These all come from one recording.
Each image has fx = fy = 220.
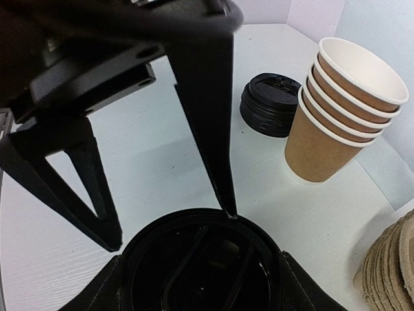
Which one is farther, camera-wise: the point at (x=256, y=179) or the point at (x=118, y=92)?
The point at (x=256, y=179)

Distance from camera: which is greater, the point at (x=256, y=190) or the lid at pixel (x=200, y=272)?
The point at (x=256, y=190)

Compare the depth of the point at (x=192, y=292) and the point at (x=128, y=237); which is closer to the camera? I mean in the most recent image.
The point at (x=192, y=292)

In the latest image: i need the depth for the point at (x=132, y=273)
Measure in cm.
8.5 cm

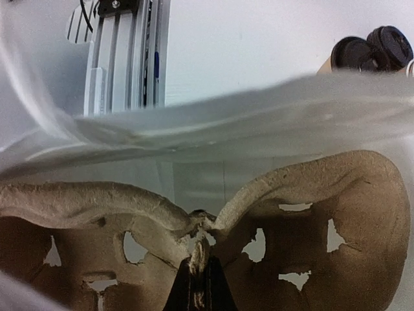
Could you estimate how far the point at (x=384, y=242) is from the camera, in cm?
9.9 cm

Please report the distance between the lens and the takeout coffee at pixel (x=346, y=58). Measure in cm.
19.7 cm

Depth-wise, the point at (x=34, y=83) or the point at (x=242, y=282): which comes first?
The point at (x=242, y=282)

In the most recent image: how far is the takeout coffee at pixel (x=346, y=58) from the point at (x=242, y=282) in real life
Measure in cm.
24.4 cm

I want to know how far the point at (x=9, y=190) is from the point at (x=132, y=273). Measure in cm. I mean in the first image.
25.2 cm

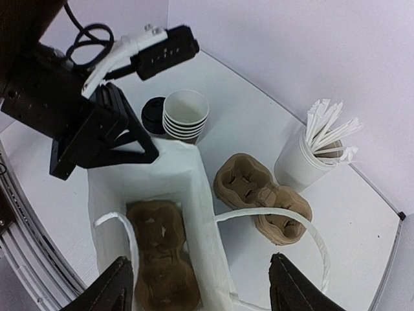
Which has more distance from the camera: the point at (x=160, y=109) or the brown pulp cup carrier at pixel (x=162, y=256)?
The point at (x=160, y=109)

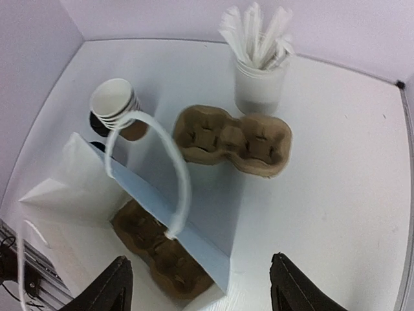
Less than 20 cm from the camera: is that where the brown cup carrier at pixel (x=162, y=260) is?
No

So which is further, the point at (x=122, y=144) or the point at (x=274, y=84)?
The point at (x=122, y=144)

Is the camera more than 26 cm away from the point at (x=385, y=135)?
Yes

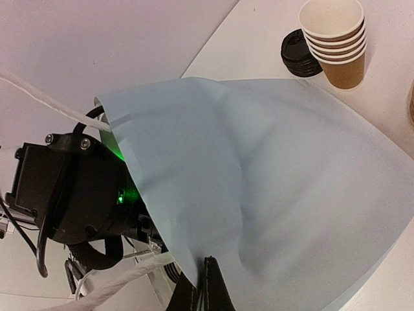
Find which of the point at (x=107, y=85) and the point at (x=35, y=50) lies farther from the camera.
The point at (x=107, y=85)

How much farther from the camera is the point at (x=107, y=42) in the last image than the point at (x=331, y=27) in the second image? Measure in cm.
15.9 cm

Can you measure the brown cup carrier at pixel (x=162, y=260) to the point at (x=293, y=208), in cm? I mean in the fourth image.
26.5 cm

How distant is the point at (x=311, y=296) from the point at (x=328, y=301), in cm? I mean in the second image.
1.3 cm

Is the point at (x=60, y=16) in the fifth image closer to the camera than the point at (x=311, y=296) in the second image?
No

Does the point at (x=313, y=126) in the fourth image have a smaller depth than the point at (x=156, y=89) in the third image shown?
Yes

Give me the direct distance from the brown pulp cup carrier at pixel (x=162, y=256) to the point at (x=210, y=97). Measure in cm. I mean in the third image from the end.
45.0 cm

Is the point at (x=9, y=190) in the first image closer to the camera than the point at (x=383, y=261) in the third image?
Yes

